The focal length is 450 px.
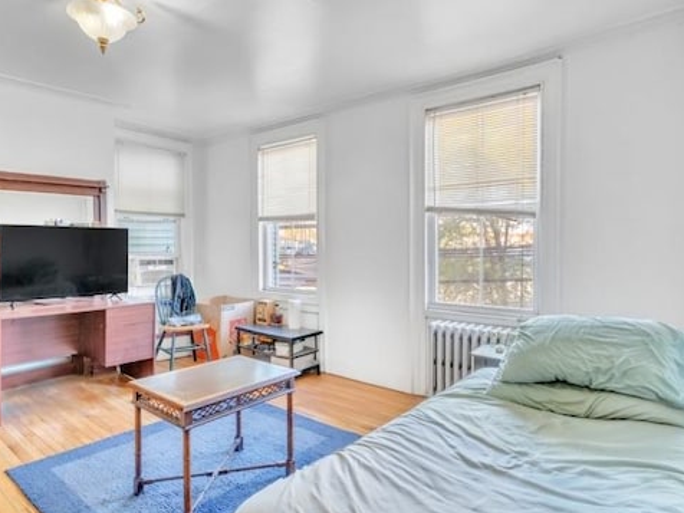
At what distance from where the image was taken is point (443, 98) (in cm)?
353

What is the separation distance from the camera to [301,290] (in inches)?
182

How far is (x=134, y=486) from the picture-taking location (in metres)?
2.22

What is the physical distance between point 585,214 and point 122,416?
11.4 ft

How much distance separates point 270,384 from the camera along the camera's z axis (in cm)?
228

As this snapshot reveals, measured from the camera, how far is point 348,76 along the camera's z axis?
136 inches

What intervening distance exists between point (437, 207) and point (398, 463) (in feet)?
8.23

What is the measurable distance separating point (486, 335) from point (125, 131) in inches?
159

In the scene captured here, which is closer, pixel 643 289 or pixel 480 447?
pixel 480 447

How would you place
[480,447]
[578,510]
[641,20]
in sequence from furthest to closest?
1. [641,20]
2. [480,447]
3. [578,510]

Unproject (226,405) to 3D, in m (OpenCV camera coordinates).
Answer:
(-0.56, 0.71, 2.10)

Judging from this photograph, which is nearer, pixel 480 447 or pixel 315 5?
pixel 480 447

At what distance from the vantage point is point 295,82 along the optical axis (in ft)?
11.6

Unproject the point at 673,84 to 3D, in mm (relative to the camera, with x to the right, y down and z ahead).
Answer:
(1881, -988, 2687)

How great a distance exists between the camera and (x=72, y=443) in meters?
2.72

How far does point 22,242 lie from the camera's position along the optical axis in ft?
10.6

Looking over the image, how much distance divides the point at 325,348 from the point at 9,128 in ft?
11.0

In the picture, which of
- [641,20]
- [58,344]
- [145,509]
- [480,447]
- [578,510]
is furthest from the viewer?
[58,344]

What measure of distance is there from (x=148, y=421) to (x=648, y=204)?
3513mm

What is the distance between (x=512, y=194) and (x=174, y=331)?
3171 millimetres

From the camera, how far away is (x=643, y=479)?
138 cm

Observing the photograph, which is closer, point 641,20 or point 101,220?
point 641,20

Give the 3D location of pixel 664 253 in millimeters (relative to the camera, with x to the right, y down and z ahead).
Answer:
(1859, -19, 2742)
